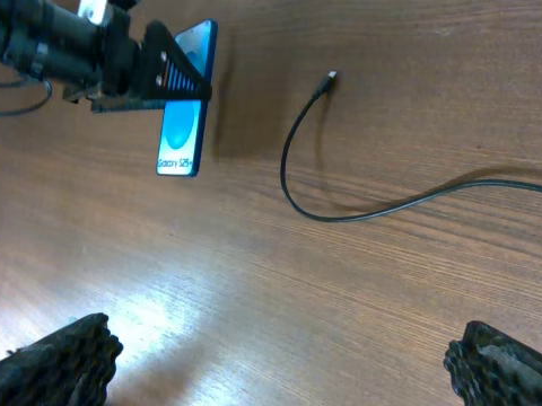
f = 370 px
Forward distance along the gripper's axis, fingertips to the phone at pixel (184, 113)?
30.6 centimetres.
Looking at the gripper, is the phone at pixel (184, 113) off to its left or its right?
Hmm, left.
